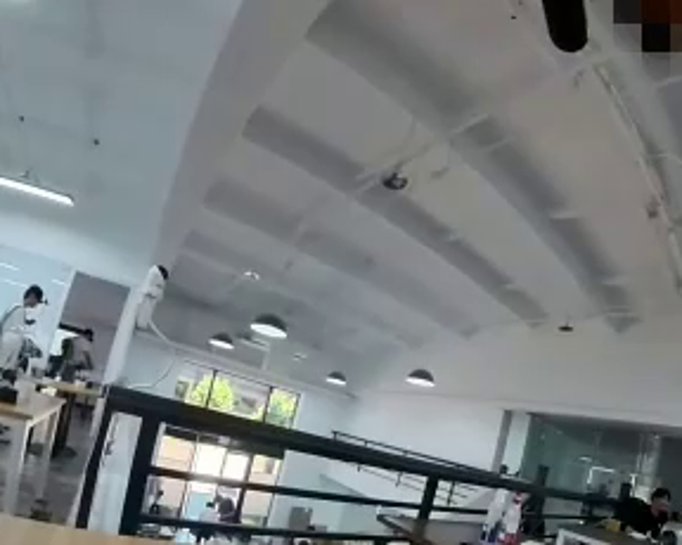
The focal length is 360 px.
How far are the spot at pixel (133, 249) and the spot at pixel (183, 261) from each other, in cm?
around 119.8cm
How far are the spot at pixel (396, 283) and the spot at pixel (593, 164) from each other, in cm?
around 337.5cm
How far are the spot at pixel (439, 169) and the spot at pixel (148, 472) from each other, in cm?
around 351.8cm
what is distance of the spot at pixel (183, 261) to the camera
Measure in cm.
around 627.3cm
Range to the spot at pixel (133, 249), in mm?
around 5130mm
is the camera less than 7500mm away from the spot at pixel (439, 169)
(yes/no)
yes
